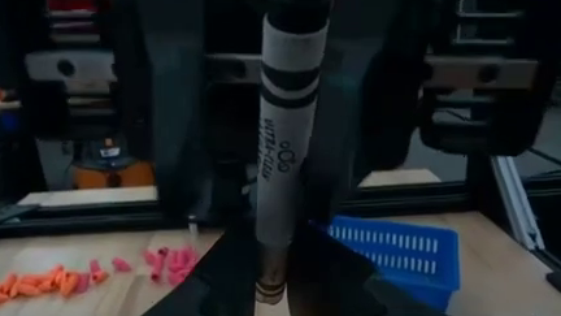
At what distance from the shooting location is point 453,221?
61.1 cm

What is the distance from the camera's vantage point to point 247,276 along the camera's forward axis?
0.072 m

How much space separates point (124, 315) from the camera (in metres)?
0.425

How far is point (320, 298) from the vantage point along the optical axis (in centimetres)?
7.7

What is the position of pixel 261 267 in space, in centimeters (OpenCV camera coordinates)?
(-0.4, 2.5, 9.5)

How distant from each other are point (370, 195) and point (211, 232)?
0.823 ft

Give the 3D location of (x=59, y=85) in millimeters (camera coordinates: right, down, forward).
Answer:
(-85, -28, 154)

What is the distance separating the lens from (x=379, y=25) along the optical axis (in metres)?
0.120

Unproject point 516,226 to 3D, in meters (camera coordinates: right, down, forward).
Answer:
(0.296, 0.088, 0.558)

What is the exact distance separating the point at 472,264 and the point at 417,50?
0.439 meters

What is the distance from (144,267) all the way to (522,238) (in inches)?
18.52

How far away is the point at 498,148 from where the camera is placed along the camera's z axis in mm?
164

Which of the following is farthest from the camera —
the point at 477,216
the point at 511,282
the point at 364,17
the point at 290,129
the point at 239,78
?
the point at 477,216

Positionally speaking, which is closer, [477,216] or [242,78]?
[242,78]

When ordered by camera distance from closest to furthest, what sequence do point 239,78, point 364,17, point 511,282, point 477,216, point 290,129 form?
point 290,129 → point 364,17 → point 239,78 → point 511,282 → point 477,216

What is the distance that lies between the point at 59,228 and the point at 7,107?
2356mm

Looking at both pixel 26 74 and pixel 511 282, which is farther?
pixel 511 282

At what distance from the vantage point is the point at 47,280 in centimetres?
47.2

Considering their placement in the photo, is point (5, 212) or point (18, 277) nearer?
point (18, 277)

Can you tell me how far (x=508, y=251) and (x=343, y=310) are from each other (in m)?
0.542

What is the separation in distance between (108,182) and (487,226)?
82.59 inches

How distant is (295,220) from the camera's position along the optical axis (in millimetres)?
90

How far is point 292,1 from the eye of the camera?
0.206 ft
